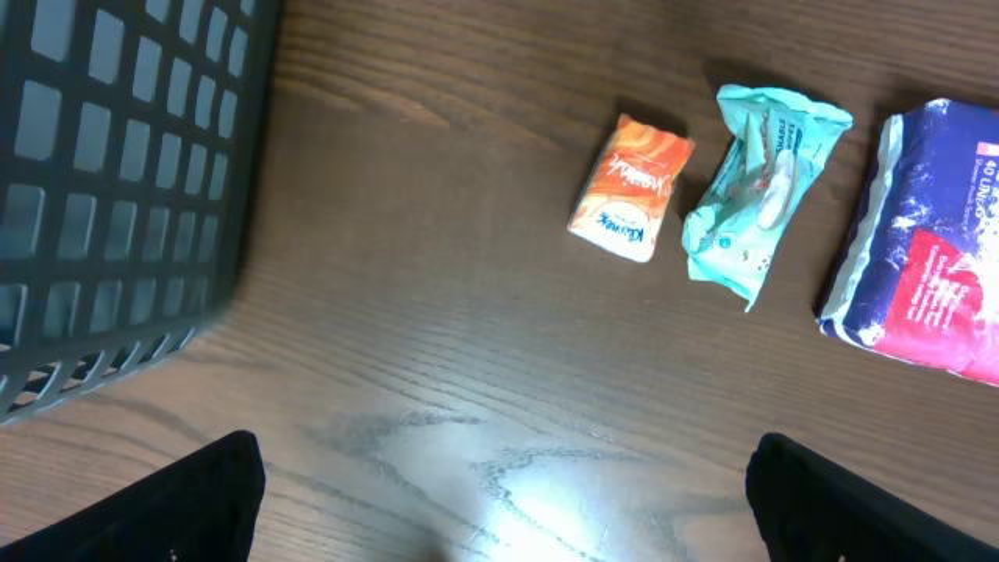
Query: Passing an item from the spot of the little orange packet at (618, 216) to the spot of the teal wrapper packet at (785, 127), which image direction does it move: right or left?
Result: Right.
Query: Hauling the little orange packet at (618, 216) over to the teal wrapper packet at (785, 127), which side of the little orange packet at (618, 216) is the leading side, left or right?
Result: Right.
